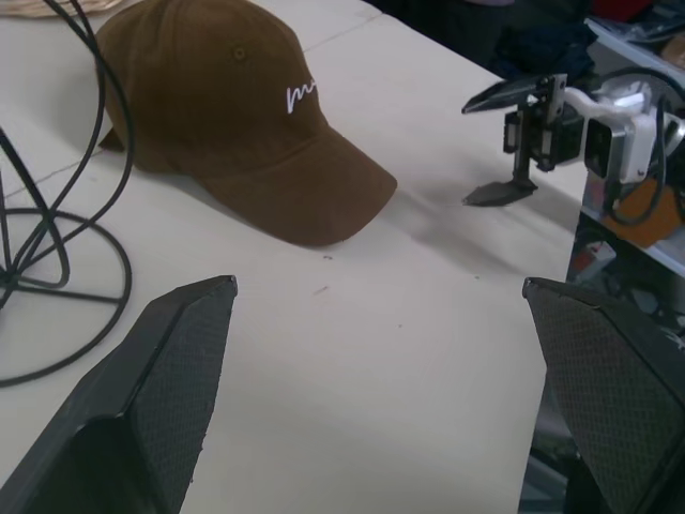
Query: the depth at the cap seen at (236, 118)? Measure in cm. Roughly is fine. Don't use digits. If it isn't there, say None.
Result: thirty centimetres
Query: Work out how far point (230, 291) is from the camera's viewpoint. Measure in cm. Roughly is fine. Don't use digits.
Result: nine centimetres
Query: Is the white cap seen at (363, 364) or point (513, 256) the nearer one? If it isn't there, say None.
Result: None
